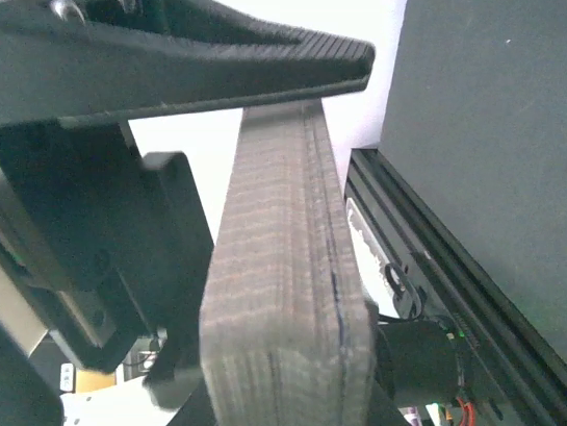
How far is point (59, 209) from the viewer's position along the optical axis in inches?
4.10

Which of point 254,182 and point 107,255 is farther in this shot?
point 107,255

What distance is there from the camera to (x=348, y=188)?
23.11 inches

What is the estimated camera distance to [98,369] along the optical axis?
5.25 inches

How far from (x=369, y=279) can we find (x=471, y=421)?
0.744 ft

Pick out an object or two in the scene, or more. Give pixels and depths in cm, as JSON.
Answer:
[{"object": "deck", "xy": [280, 284], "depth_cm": 4.7}]

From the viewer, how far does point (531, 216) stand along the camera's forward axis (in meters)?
0.249

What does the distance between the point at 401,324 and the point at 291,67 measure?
27.6 centimetres

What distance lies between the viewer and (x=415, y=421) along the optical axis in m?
0.377

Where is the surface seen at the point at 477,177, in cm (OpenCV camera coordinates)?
(14.2, -2.6, 30.0)

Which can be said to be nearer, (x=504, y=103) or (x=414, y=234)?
(x=504, y=103)

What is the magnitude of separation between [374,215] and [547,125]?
0.269 m

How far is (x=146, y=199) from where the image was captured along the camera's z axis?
0.137m

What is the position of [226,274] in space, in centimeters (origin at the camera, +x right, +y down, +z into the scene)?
(-0.7, 0.7, 4.9)

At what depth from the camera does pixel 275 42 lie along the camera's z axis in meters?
0.096

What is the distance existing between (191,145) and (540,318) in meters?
0.426

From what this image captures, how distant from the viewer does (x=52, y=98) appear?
78mm
